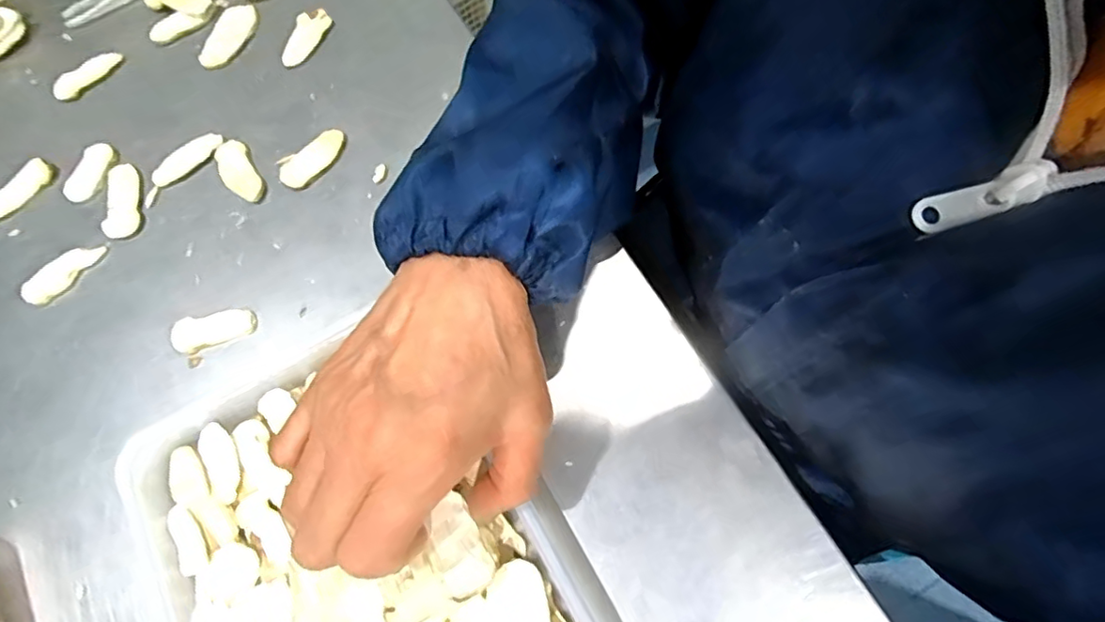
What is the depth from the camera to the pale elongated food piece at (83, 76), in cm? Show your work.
Edge pixels: (56, 98), (119, 53)
Physical span across the line of sight ≈ 5.3 cm
Span in the image = √((119 − 56)² + (98 − 53)²) = 77 px
Focal length ≈ 570 px
Depth = focal length × physical span ÷ span in the image = 570 × 5.3 ÷ 77 = 39.2 cm
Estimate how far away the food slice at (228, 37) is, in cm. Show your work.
Edge pixels: (251, 4), (205, 68)
Physical span across the line of sight ≈ 5.3 cm
Span in the image = √((251 − 205)² + (68 − 4)²) = 79 px
Depth = focal length × physical span ÷ span in the image = 570 × 5.3 ÷ 79 = 38.2 cm
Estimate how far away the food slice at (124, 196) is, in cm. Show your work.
Edge pixels: (129, 163), (119, 239)
Physical span across the line of sight ≈ 4.6 cm
Span in the image = √((129 − 119)² + (239 − 163)²) = 77 px
Depth = focal length × physical span ÷ span in the image = 570 × 4.6 ÷ 77 = 34.1 cm
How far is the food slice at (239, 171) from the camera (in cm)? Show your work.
Edge pixels: (225, 141), (256, 203)
Physical span across the line of sight ≈ 4.2 cm
Span in the image = √((256 − 225)² + (203 − 141)²) = 69 px
Depth = focal length × physical span ÷ span in the image = 570 × 4.2 ÷ 69 = 34.7 cm
